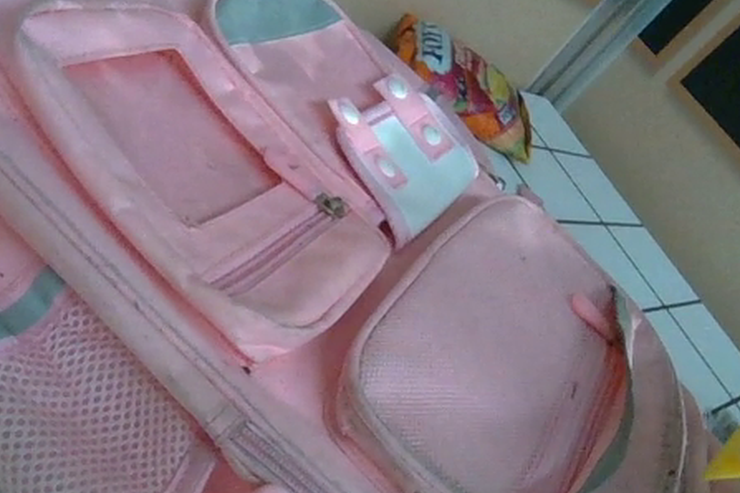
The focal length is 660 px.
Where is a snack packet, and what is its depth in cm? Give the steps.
Pixel: (472, 90)
Edge pixels: (404, 16), (531, 148)
Apparent size = sqrt((531 - 404)^2 + (148 - 16)^2) = 183 px
Actual size ≈ 17.2 cm
Depth = focal length * actual size / apparent size = 660 * 17.2 / 183 = 62.0 cm
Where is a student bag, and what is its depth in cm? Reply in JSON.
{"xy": [199, 164], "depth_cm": 26.7}
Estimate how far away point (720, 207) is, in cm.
69.7
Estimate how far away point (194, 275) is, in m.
0.214
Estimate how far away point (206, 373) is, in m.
0.203
